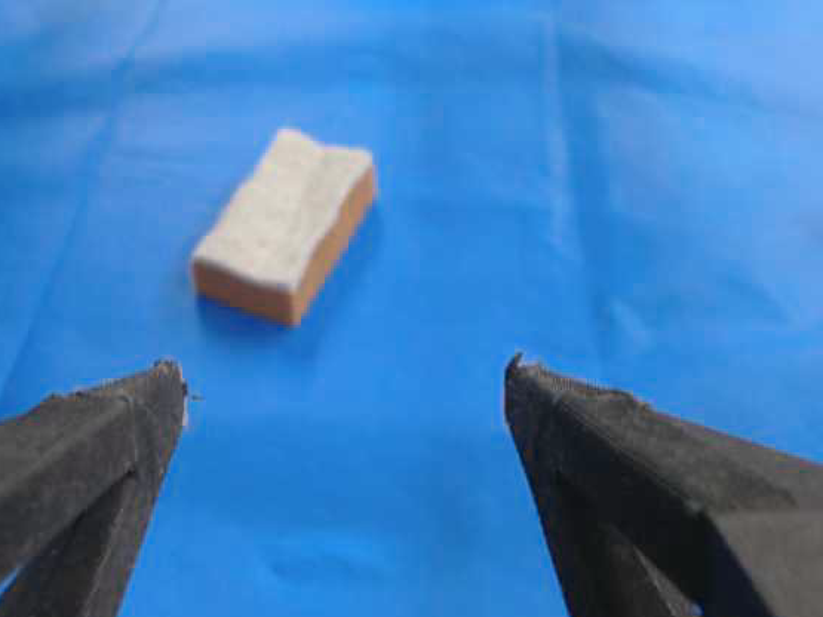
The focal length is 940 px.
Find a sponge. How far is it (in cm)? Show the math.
Position in the image: (286, 224)
Edges: (235, 193), (339, 258)
Size in the image = √((339 − 235)² + (258 − 193)²) = 123 px
True size ≈ 6.1 cm
Depth = focal length × true size / size in the image = 940 × 6.1 / 123 = 46.6 cm
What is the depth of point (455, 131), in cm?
56.3
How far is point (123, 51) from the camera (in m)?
0.62
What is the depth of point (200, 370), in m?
0.43
